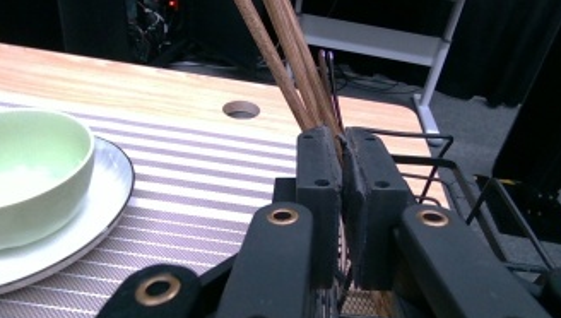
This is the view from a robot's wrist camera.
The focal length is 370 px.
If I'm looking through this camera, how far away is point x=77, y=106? 46.9 cm.
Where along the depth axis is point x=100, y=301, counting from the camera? 27.2 cm.
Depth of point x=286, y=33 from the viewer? 19.6 cm.
